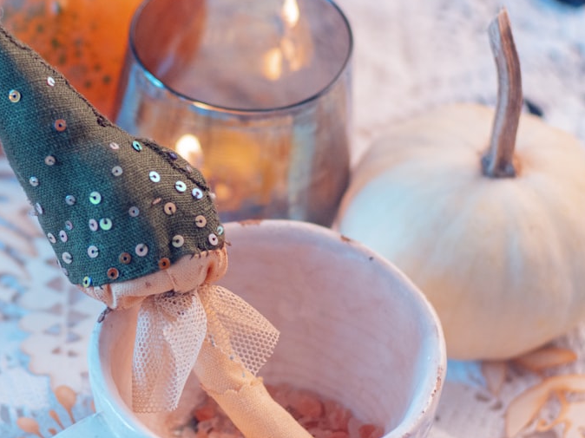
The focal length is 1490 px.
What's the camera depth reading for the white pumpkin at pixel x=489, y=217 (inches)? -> 18.6in
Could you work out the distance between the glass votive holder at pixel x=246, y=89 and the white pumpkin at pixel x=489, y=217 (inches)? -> 4.3in
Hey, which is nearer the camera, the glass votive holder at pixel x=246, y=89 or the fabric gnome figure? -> the fabric gnome figure
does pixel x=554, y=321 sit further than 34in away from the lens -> no
